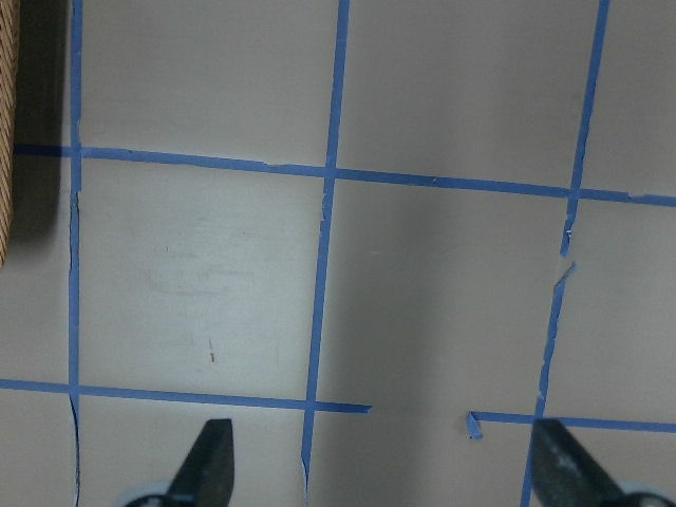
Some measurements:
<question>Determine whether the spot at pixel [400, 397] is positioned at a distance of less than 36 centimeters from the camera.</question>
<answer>No</answer>
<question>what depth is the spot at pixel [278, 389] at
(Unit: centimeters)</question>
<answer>Looks like 50.5 centimeters.</answer>
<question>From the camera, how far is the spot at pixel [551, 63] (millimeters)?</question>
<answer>That's 461 millimeters.</answer>
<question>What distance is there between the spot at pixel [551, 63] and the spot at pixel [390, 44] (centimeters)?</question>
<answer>approx 15.4 centimeters</answer>
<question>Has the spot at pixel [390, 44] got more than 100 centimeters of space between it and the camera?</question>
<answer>No</answer>
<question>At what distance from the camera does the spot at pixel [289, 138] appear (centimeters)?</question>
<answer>Close to 46.6 centimeters.</answer>
